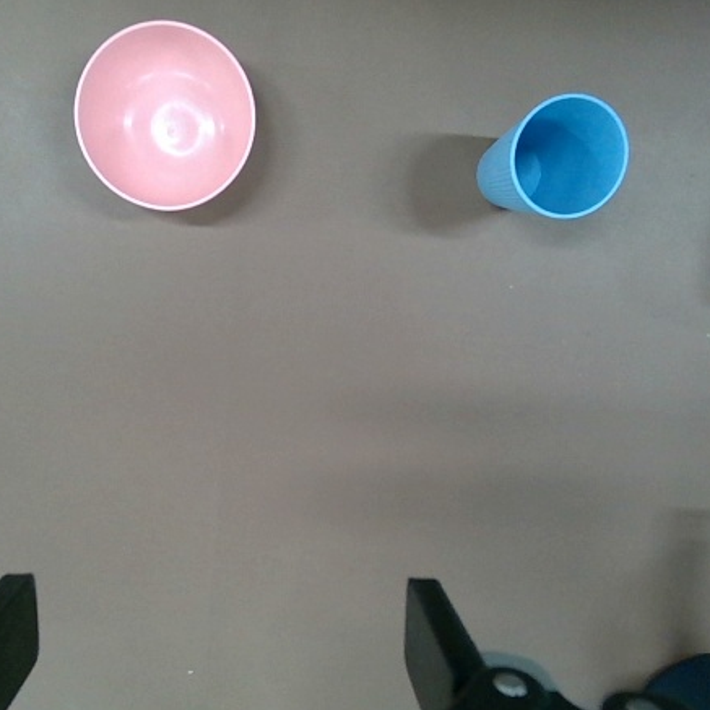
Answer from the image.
<question>What would it take, sideways and vertically, for the arm to point at the bowl at (163,116)? In cm, please.</question>
<answer>Move the gripper 7.1 centimeters to the left and 21.8 centimeters up.</answer>
<question>Given the gripper's current pointing direction, how far ahead of the fingertips is the bowl at (163,116)? In cm, please.</question>
<answer>Close to 37.0 centimeters.</answer>
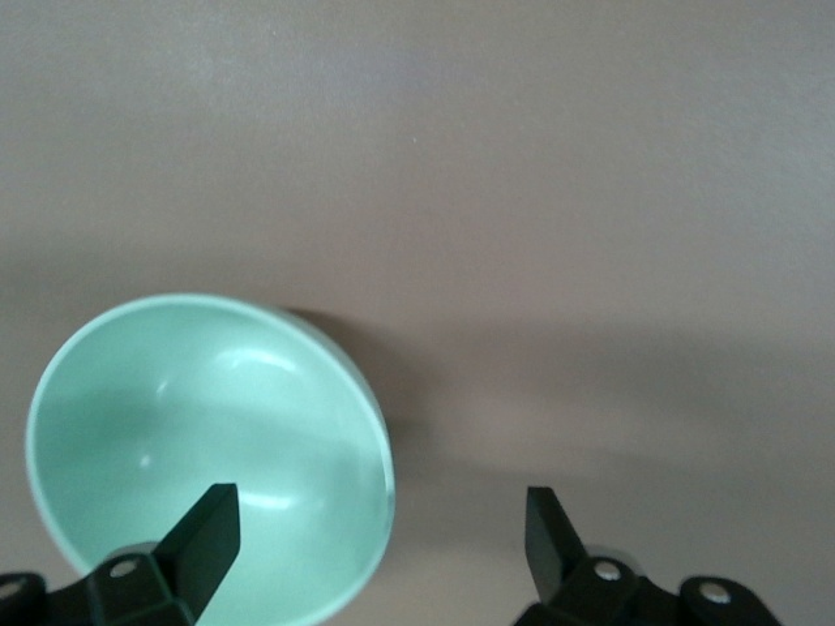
<question>Given the gripper's current pointing direction, how far ahead of the fingertips is the green bowl at (209,457)? In cm, please.</question>
<answer>Close to 6.8 centimeters.</answer>
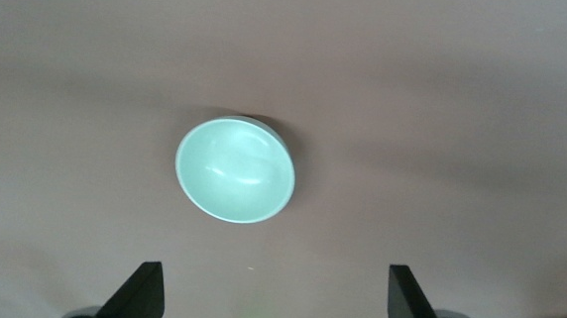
<question>Given the gripper's current pointing direction, how far ahead of the fingertips is the green bowl at (235,170)? In cm, please.</question>
<answer>Close to 32.5 centimeters.</answer>
